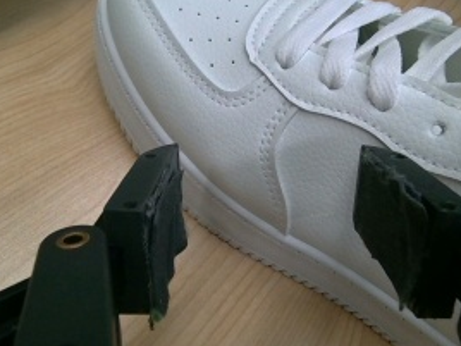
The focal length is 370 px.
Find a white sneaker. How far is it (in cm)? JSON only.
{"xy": [243, 76], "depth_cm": 12.5}
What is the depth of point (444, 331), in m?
0.109
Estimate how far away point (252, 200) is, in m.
0.133
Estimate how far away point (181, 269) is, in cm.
15.1
